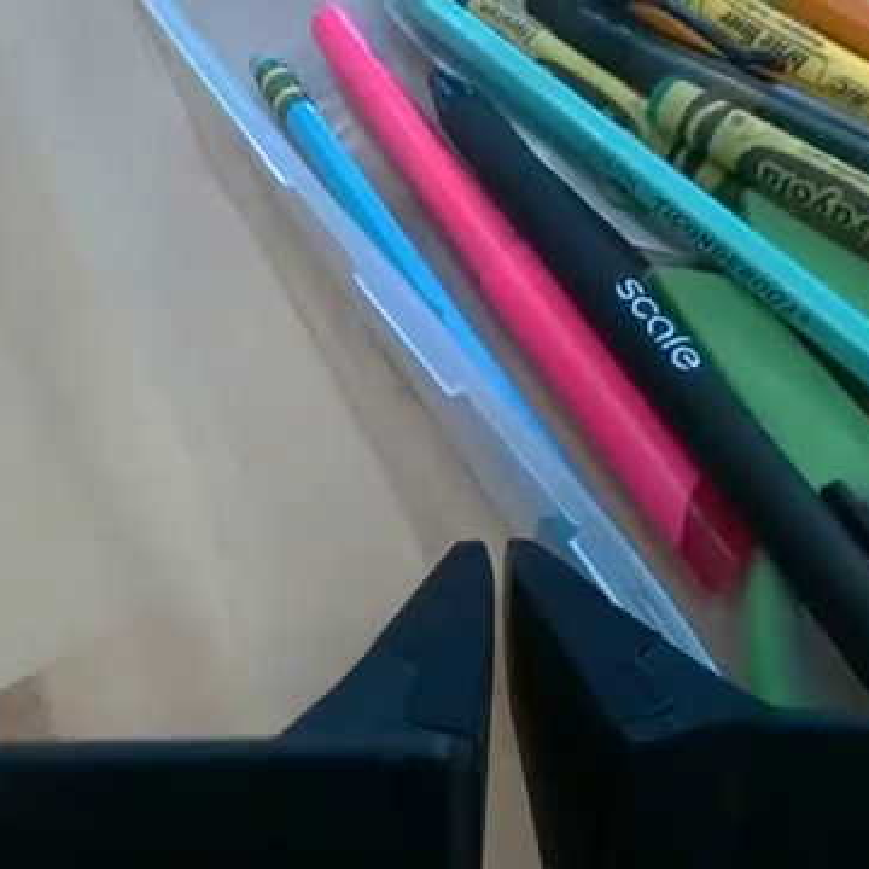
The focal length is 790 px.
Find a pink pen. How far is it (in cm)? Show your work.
Pixel: (512, 254)
Edges: (498, 319), (551, 277)
Size in the image = √((551 - 498)² + (319 - 277)²) = 68 px
Real size ≈ 1.2 cm
Distance = focal length · real size / size in the image = 790 · 1.2 / 68 = 13.9 cm
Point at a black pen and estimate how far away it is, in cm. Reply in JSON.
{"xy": [672, 365], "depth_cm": 12.6}
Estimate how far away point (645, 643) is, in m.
0.07
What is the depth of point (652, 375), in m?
0.13
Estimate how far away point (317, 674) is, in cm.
12.9
